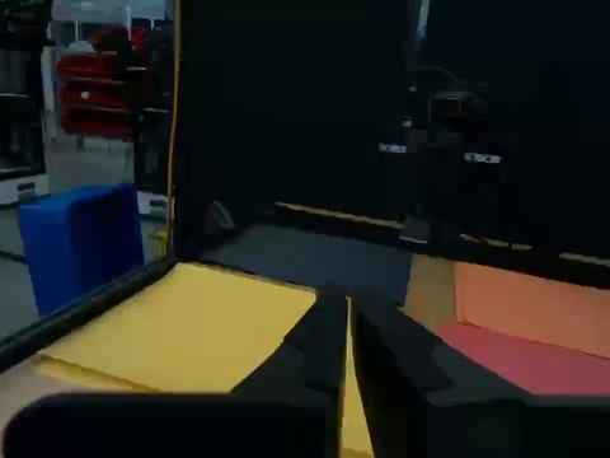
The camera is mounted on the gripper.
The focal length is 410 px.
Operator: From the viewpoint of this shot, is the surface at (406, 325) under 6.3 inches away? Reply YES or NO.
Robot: YES
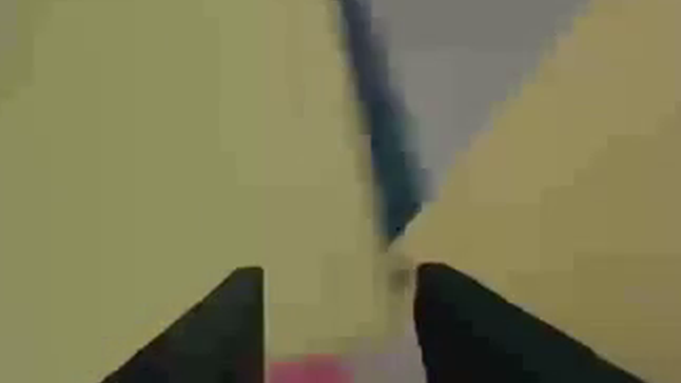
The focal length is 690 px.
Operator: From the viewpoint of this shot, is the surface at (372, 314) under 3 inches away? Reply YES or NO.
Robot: NO
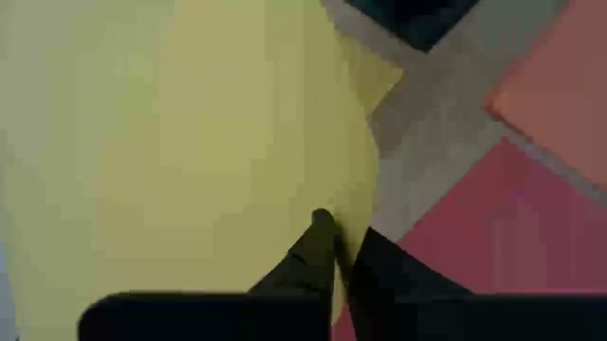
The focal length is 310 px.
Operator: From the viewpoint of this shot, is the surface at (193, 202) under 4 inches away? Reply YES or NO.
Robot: NO
